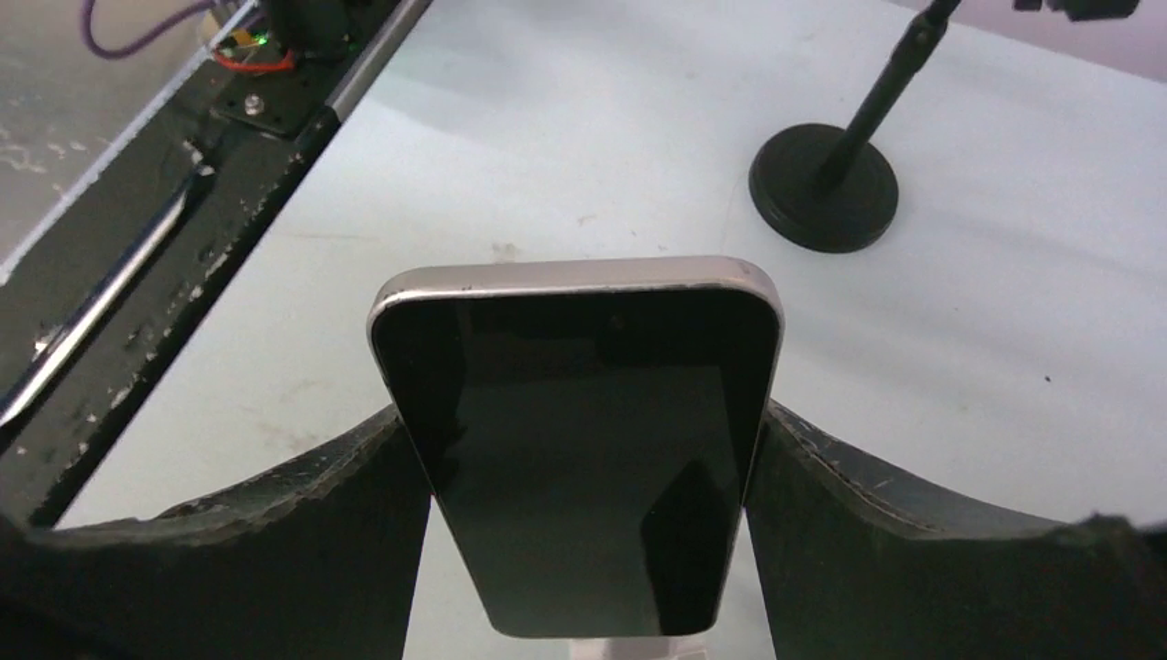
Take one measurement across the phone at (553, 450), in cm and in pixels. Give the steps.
True size ≈ 6.9 cm
Edges: (419, 456), (757, 443)
Size in the image = √((757 - 419)² + (456 - 443)²) = 338 px
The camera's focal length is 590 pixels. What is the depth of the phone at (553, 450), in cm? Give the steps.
Distance = focal length · true size / size in the image = 590 · 6.9 / 338 = 12.0 cm
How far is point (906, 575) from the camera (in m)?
0.066
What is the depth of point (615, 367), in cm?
10.6
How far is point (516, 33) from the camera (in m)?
0.507
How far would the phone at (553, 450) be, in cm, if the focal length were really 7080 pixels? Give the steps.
Distance = focal length · true size / size in the image = 7080 · 6.9 / 338 = 144.5 cm
